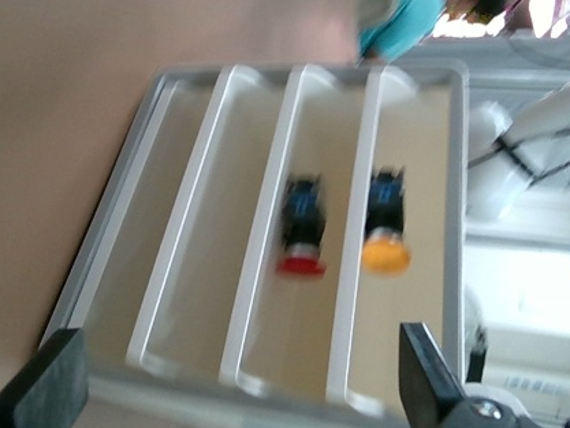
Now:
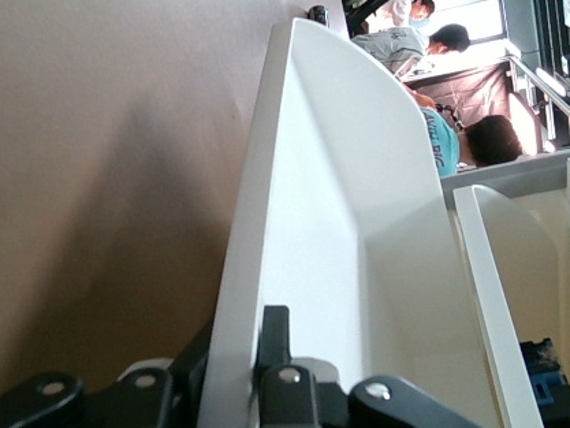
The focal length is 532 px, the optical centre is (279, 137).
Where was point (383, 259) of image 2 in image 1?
[243, 115]
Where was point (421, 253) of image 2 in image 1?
[269, 116]
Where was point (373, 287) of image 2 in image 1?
[230, 133]
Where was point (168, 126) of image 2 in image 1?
[91, 4]
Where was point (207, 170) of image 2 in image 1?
[125, 35]
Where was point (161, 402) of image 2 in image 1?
on the gripper
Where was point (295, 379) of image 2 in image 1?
on the gripper
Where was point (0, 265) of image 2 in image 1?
out of view
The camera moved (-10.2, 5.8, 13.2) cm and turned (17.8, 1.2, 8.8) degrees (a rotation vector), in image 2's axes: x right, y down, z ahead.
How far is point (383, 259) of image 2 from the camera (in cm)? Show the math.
In image 1: (243, 115)
Lens distortion: small
With the camera's turn undone = (243, 115) rotated by (-17.8, -1.2, -8.8) degrees = (240, 290)
Disparity in x = 240 - 383 = -143 px
Pixels from centre = 240 - 279 = -39 px
Depth = (focal length · move right - pixels from centre · move ahead) / disparity = (532 · (-10.2) - (-39) · 13.2) / (-143) = (-5426.4 - (-514.8)) / (-143) = -4911.6 / (-143) = 34.3 cm
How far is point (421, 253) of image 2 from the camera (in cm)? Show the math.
In image 1: (269, 116)
Lens distortion: small
With the camera's turn undone = (269, 116) rotated by (-17.8, -1.2, -8.8) degrees = (267, 287)
Disparity in x = 267 - 421 = -154 px
Pixels from centre = 267 - 279 = -12 px
Depth = (focal length · move right - pixels from centre · move ahead) / disparity = (532 · (-10.2) - (-12) · 13.2) / (-154) = (-5426.4 - (-158.4)) / (-154) = -5268 / (-154) = 34.2 cm
